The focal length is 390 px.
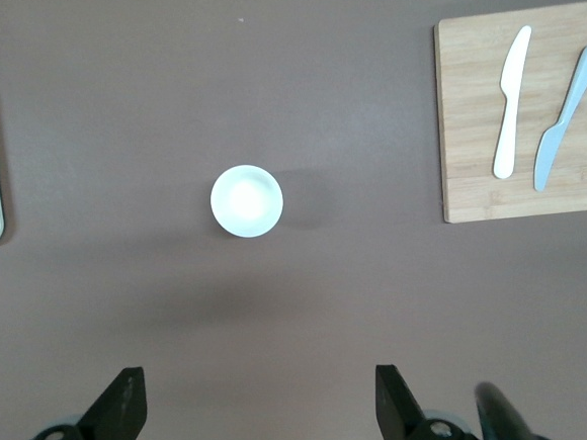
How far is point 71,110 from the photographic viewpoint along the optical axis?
1.579 ft

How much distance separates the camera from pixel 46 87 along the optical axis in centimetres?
47.8

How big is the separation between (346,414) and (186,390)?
8.62 inches

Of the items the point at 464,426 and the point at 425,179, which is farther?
the point at 464,426

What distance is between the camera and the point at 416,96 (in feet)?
1.57

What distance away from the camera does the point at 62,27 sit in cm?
47.1

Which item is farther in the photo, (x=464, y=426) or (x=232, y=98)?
(x=464, y=426)

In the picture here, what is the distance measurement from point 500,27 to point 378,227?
0.27 meters

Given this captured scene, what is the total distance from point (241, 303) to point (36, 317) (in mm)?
276

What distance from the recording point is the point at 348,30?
18.56 inches

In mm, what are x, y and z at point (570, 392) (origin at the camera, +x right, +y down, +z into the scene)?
(370, 231, 520)

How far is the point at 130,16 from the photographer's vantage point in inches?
18.48

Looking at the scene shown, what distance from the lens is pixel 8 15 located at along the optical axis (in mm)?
469

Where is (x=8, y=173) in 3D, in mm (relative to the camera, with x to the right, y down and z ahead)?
(-364, -59, 490)

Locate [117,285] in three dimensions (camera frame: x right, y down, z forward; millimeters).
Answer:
(-230, 86, 505)

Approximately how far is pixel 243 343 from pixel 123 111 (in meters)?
0.33

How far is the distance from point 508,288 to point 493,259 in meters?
0.04

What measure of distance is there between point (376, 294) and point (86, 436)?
43.3cm

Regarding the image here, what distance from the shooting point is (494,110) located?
46.8 centimetres

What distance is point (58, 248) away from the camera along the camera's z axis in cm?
50.0
